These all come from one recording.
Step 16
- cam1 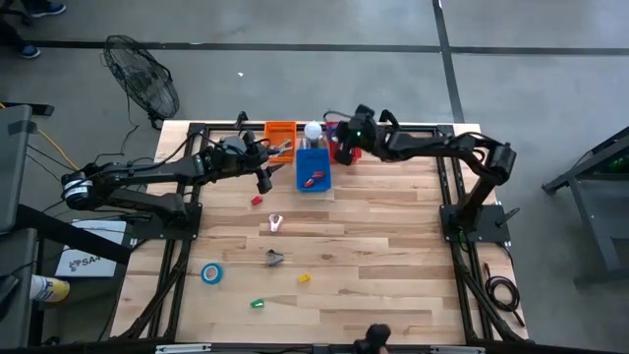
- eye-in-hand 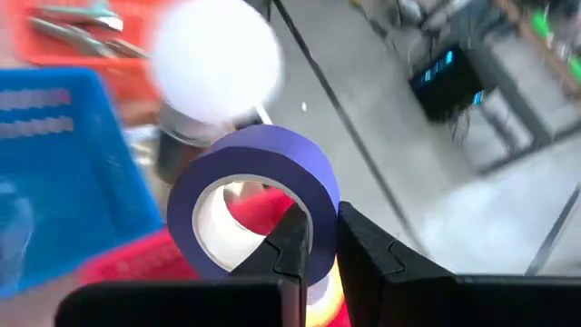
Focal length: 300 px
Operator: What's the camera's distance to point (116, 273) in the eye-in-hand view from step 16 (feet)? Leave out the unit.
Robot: 0.5
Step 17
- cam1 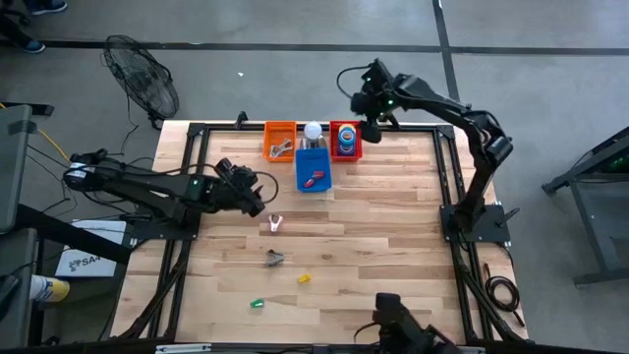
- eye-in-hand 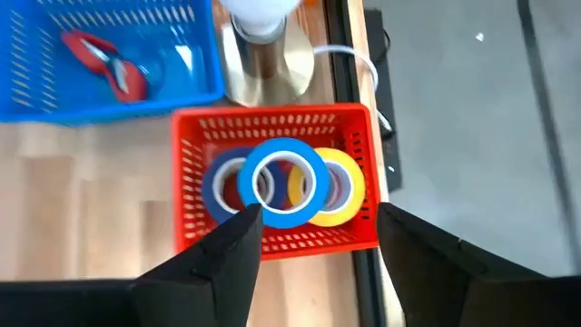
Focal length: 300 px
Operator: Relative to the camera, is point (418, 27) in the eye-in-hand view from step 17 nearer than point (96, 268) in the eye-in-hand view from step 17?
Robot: No.
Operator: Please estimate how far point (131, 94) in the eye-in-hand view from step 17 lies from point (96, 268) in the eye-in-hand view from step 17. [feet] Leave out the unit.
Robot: 0.5
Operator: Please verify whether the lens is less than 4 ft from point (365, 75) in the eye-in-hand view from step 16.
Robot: No.
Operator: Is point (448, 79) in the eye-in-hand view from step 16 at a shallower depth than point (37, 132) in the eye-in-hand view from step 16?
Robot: No.
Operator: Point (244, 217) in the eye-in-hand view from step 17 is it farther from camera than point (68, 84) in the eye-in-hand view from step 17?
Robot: No.
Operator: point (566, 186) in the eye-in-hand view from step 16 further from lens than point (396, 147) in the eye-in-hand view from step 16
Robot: Yes.
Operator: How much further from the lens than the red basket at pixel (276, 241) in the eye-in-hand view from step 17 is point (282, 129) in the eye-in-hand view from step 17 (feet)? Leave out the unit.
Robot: 0.1
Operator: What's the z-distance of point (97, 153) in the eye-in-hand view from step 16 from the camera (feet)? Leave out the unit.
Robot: 0.6
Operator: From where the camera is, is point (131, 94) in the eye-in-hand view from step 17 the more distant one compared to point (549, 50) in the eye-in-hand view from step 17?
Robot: No.
